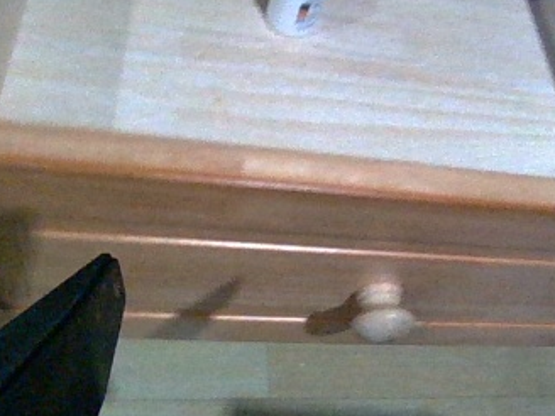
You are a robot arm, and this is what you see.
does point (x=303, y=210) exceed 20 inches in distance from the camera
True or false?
false
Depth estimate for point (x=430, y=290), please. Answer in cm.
28.6 centimeters
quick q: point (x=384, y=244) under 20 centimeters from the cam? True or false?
false
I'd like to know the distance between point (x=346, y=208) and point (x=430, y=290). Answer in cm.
8.2 centimeters
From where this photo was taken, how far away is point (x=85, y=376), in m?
0.092 meters
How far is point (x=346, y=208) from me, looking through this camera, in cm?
22.5 centimeters
